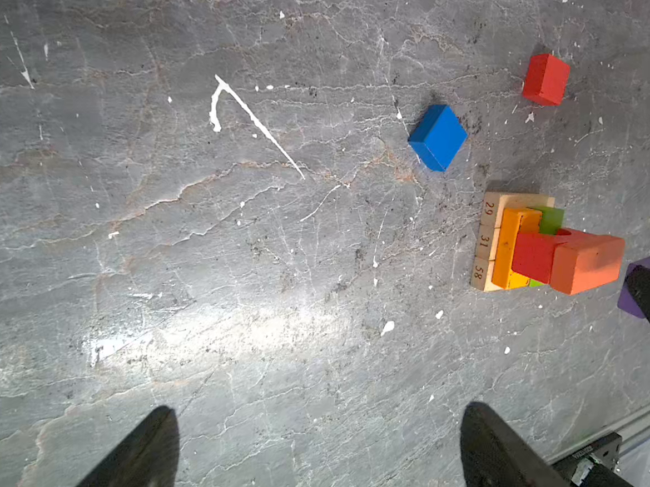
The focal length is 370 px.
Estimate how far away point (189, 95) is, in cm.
18.0
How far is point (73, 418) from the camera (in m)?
0.183
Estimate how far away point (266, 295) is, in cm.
22.1
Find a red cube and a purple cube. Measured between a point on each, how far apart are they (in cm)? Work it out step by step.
Red cube: pixel (545, 81), depth ≈ 28.3 cm
Purple cube: pixel (631, 303), depth ≈ 22.8 cm
Difference across the image ≈ 14.7 cm
Depth difference = 28.3 - 22.8 = 5.5 cm
Distance = √(difference across the image² + depth difference²) = √(14.7² + 5.5²) = 15.7 cm
